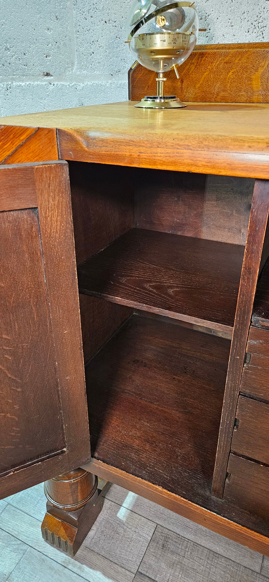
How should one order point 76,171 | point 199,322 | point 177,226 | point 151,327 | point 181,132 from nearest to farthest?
point 181,132
point 199,322
point 76,171
point 177,226
point 151,327

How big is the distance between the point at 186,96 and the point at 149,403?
31.8 inches

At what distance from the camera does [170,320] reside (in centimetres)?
132

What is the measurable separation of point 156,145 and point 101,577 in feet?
3.42

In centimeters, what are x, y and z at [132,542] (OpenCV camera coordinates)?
(-1, 69, 104)

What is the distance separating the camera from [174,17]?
75 cm

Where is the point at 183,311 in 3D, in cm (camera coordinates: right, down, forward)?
(9, 4, 70)

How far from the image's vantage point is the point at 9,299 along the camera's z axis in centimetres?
61

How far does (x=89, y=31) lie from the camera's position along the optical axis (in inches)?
44.9

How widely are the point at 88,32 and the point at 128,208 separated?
1.79 ft

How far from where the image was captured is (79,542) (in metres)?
1.03

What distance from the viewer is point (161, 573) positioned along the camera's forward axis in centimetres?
98

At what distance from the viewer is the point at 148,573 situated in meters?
0.98

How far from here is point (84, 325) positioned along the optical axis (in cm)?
107

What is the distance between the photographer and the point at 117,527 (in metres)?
1.08

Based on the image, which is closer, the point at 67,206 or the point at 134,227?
the point at 67,206

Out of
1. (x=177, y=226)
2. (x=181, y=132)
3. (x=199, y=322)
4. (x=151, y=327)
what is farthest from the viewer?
(x=151, y=327)

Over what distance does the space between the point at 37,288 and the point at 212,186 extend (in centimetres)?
59

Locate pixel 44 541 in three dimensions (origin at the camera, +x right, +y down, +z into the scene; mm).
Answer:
(-253, 701, 1069)

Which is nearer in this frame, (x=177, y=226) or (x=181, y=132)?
(x=181, y=132)

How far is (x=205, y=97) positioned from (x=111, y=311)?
65cm

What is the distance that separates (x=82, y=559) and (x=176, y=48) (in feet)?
4.10

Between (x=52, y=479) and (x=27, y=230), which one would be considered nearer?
(x=27, y=230)
